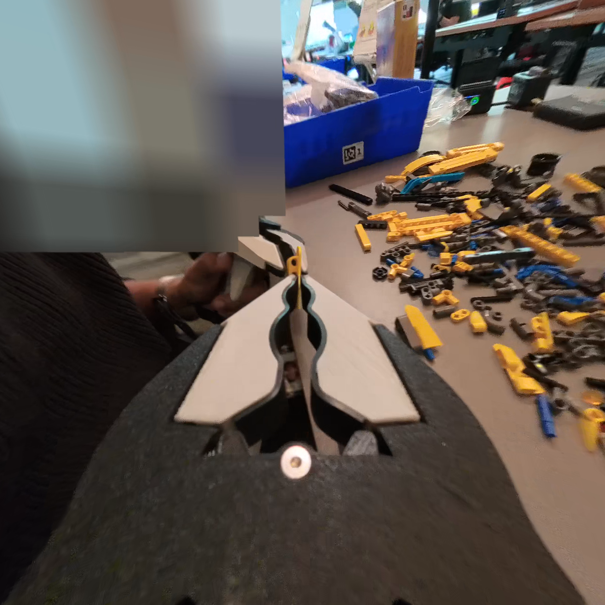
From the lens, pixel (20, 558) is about 12.2 centimetres away.
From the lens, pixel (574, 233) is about 24.8 centimetres away.
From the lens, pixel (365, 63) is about 107.2 centimetres away.
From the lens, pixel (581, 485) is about 13.0 centimetres away.
